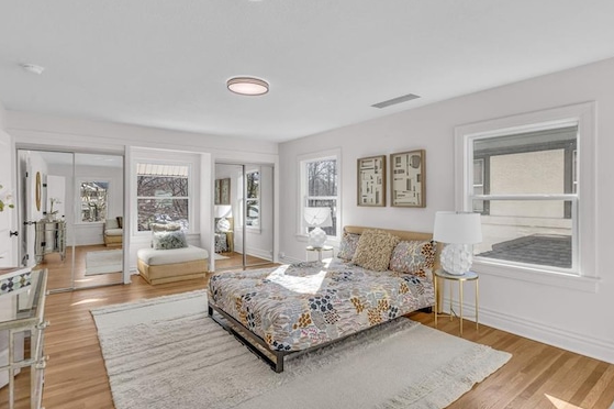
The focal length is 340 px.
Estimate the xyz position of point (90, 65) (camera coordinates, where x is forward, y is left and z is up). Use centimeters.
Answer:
(295, 183, 118)

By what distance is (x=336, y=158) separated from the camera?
17.9ft

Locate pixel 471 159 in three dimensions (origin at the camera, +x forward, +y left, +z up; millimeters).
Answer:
(3682, -1845, 496)

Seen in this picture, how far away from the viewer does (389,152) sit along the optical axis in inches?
179

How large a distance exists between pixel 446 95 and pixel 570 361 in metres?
2.73

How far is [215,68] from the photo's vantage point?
9.77 ft

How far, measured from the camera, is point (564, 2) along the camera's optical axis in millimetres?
1882

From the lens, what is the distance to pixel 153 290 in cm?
495

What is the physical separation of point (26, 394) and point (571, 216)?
4.48 metres

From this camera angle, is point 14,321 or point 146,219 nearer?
point 14,321

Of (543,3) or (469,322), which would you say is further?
(469,322)

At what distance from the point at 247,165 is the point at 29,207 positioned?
324cm

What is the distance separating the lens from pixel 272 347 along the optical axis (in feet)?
8.22

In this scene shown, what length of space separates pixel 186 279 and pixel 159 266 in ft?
1.62

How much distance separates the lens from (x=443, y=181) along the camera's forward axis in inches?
152

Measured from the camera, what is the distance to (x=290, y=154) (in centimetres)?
648

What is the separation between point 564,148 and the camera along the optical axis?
301 centimetres

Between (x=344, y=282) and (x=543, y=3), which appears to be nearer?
(x=543, y=3)

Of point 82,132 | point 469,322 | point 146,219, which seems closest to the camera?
point 469,322

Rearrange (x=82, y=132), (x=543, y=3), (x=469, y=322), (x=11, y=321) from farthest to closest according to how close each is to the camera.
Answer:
1. (x=82, y=132)
2. (x=469, y=322)
3. (x=543, y=3)
4. (x=11, y=321)

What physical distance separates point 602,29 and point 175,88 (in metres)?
3.59

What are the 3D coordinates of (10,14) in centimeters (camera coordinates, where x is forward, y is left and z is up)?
(216, 181, 116)

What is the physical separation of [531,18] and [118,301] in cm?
509
